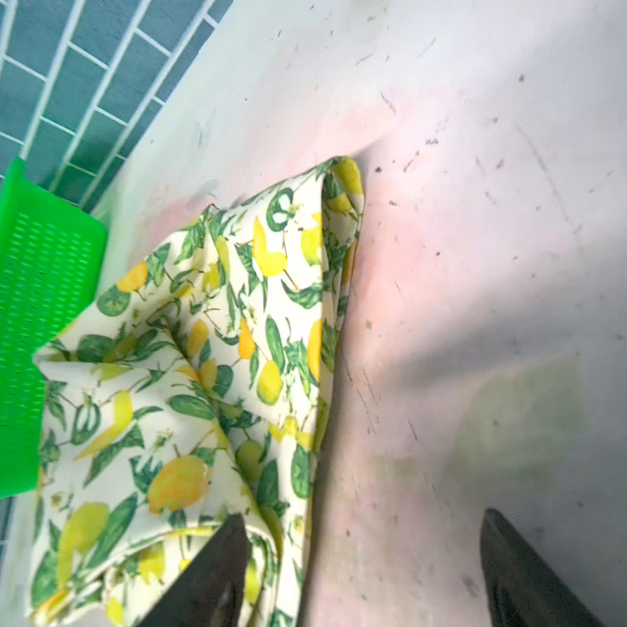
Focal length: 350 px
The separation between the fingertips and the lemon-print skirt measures 126mm.
